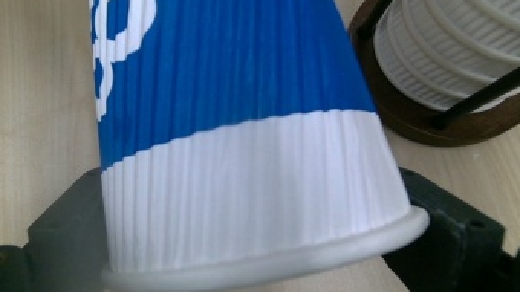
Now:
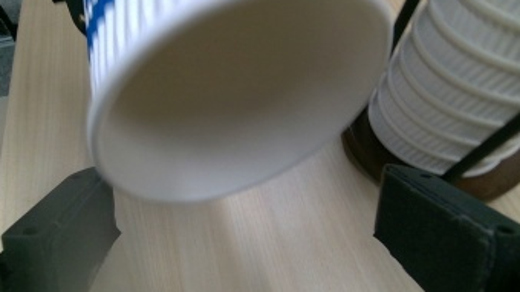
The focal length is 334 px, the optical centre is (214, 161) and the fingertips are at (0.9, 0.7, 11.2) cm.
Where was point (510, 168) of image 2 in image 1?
[515, 106]
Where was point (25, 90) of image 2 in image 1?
out of view
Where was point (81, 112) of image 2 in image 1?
[51, 31]
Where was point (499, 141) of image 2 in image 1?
[510, 80]
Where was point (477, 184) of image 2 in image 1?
[480, 121]
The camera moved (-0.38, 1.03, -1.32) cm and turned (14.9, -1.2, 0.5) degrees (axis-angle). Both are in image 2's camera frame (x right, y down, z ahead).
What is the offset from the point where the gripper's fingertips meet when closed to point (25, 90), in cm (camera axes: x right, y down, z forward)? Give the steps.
In image 1: out of view, so can't triangulate
Estimated depth ≈ 25.2 cm
Right of the camera ≈ -14.5 cm
Down from the camera ≈ -5.4 cm
Offset = (right, down, depth) - fingertips = (-14.5, -5.4, 25.2) - (0.9, 0.7, 11.2) = (-15.4, -6.1, 14.0) cm
Between the fingers? no
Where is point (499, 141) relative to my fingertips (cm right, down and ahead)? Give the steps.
In image 1: (510, 80)
Lens distortion: small
Without the rotation = (510, 80) rotated by (-14.9, 1.2, -0.5) degrees = (513, 165)
Parallax in y = 165 - 141 = 24 px
Pixels from centre = 165 - 161 = 4 px
Depth = (focal length * move down - pixels from centre * move ahead) / parallax = (334 * 1.03 - 4 * (-1.32)) / 24 = (344.02 - (-5.28)) / 24 = 349.3 / 24 = 14.6 cm
Right of the camera = (x - centre x) * depth / focal length = (499 - 214) * 14.6 / 334 = 12.5 cm
Down from the camera = (y - centre y) * depth / focal length = (141 - 161) * 14.6 / 334 = -0.9 cm
Offset = (right, down, depth) - fingertips = (12.5, -0.9, 14.6) - (0.9, 0.7, 11.2) = (11.6, -1.6, 3.4) cm
Between the fingers? no
